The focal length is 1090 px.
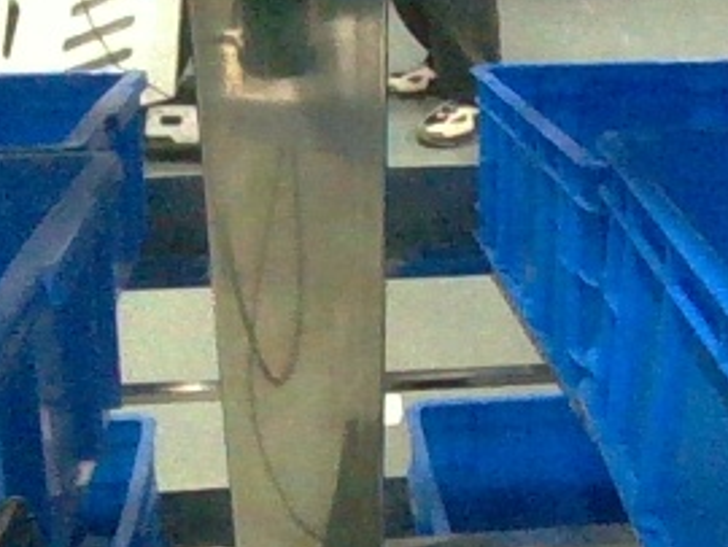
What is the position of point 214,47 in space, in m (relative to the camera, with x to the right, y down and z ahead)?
(-0.028, -0.043, 0.206)

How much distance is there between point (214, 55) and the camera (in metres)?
0.208

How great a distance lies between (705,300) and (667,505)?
0.404 ft

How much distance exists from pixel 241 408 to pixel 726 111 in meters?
0.886

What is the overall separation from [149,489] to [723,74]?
66.0cm

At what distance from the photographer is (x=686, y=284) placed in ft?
1.546

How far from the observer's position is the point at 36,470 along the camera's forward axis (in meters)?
0.458

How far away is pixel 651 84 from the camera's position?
3.414 feet

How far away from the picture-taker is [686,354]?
0.480 metres

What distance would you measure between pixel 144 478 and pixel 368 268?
28.28 inches

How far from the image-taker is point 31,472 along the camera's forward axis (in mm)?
456

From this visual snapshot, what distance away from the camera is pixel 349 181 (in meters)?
0.220

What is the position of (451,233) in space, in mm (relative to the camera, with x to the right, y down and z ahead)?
(85, -40, 1054)

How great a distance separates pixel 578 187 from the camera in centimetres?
64.4

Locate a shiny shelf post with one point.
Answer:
(287, 270)
